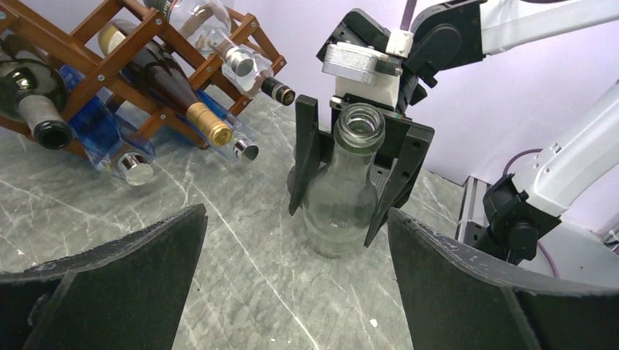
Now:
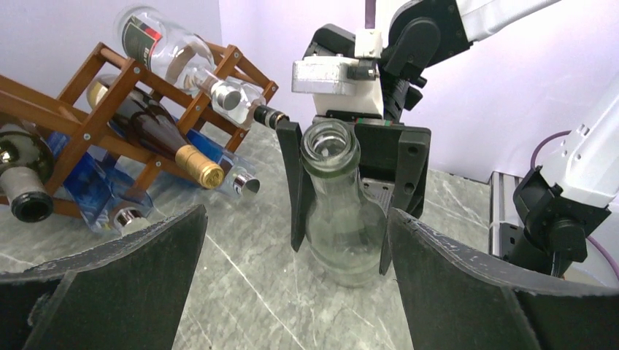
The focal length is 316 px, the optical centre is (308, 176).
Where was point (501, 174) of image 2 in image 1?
[476, 179]
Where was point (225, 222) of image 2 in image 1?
[219, 182]
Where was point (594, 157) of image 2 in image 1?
[559, 172]
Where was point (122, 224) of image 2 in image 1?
[127, 168]
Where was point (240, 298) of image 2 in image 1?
[228, 252]
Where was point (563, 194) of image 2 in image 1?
[528, 200]
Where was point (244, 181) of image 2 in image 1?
[245, 147]
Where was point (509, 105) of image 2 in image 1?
[494, 117]
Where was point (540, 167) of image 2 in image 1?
[512, 175]
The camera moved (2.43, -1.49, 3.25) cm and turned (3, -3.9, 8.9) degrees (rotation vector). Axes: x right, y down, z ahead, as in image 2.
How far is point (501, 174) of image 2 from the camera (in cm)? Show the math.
In image 1: (476, 179)
Lens distortion: small
Without the rotation = (476, 179) rotated by (-3, 3.9, -8.9) degrees = (504, 167)
Parallax in y = 167 − 174 = -7 px, too small to triangulate
Estimated depth ≈ 66.7 cm
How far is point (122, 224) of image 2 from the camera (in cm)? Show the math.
In image 1: (127, 168)
Lens distortion: small
Without the rotation = (127, 168) rotated by (-3, 3.9, -8.9) degrees = (156, 210)
Parallax in x = 156 − 122 = 34 px
Pixels from centre = 156 − 308 = -152 px
Depth = (focal length × move right − pixels from centre × move ahead) / parallax = (316 × 2.43 − (-152) × 3.25) / 34 = (767.88 − (-494)) / 34 = 1261.88 / 34 = 37.1 cm
